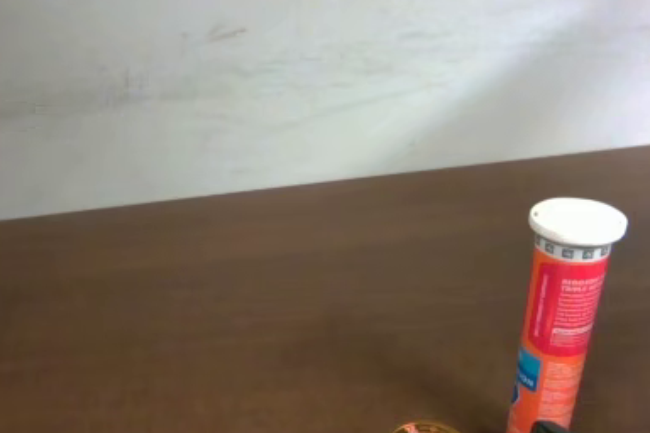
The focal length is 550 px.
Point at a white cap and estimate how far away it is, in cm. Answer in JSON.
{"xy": [572, 222], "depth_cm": 21.9}
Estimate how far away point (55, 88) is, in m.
0.589
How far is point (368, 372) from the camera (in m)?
0.351
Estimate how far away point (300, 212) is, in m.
0.570
